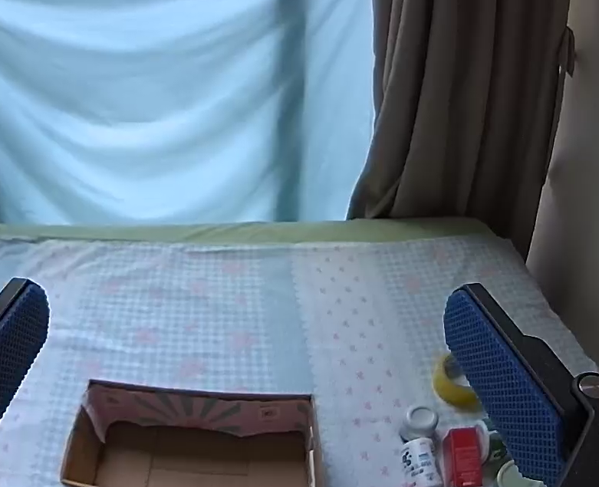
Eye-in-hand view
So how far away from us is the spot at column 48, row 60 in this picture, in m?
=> The spot at column 48, row 60 sits about 1.00 meters away.
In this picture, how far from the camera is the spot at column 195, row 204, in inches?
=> Its depth is about 50 inches.
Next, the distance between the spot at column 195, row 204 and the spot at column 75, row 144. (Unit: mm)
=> Somewhere around 368 millimeters.
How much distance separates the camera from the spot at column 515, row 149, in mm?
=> That's 1071 millimeters.
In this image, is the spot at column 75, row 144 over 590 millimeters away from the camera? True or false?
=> true
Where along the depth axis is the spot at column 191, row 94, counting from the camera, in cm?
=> It's 110 centimeters away.
